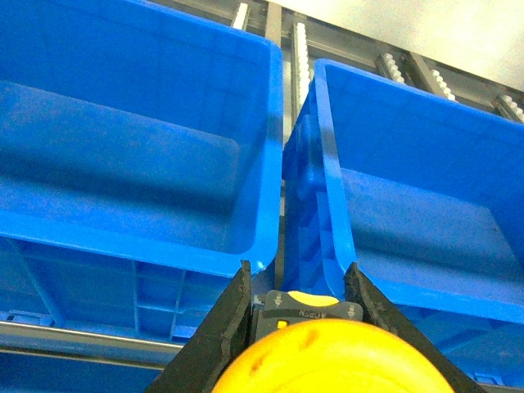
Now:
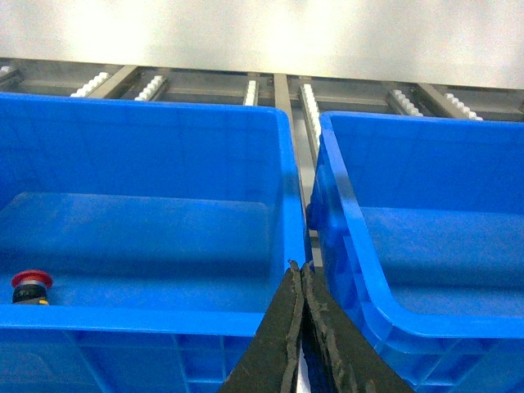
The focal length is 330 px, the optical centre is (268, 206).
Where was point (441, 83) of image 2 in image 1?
[431, 57]
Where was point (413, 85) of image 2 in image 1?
[405, 53]
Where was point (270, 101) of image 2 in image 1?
[259, 33]
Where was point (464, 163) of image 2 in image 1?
[437, 143]
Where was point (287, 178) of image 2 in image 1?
[271, 121]
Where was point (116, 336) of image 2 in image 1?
[69, 252]
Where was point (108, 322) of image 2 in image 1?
[62, 238]
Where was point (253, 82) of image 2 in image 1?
[245, 5]
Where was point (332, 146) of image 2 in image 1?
[323, 97]
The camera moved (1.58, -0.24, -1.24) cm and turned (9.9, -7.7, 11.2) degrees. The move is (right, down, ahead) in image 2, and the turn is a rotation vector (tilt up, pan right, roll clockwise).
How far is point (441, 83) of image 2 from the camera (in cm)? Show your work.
Match in image 1: (431, 57)
Lens distortion: small
Corrected for the turn = (431, 57) rotated by (-9.9, 7.7, -11.2) degrees = (448, 81)
Parallax in x = 448 − 441 = 7 px, too small to triangulate
Depth ≈ 99.3 cm
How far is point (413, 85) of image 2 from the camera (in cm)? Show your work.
Match in image 1: (405, 53)
Lens distortion: small
Corrected for the turn = (405, 53) rotated by (-9.9, 7.7, -11.2) degrees = (421, 84)
Parallax in x = 421 − 413 = 8 px, too small to triangulate
Depth ≈ 99.4 cm
